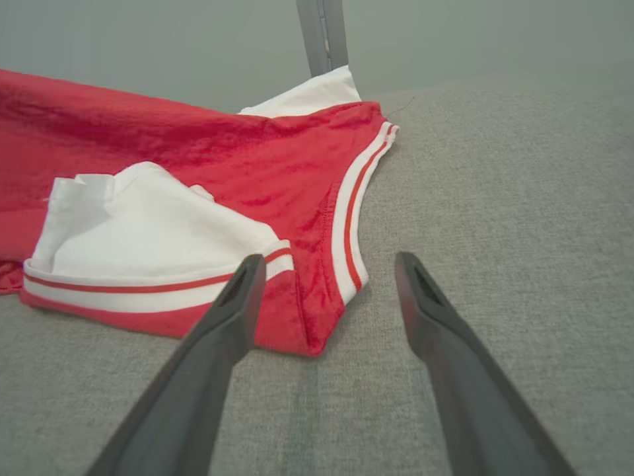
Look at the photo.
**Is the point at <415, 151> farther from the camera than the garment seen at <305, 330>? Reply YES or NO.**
YES

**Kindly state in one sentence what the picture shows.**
The picture shows a robotic gripper positioned before a folded red and white textile item resting on a grey woven-looking surface.

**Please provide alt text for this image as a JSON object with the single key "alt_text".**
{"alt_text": "Two dark gripper fingers in front of a crumpled red and white cloth item with striped edging on a grey surface."}

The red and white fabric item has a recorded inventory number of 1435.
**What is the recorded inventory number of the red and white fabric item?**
Inventory number 1435.

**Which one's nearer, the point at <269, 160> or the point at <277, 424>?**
The point at <277, 424>

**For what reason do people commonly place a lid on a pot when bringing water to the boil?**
A lid retains heat and steam, so the water boils more quickly.

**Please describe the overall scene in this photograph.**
A red and white piece of fabric with striped trim lies loosely folded on a grey, textured surface. Two dark gripper fingers extend into view from the bottom edge. A pale, plain background and a narrow grey vertical post are visible at the top.

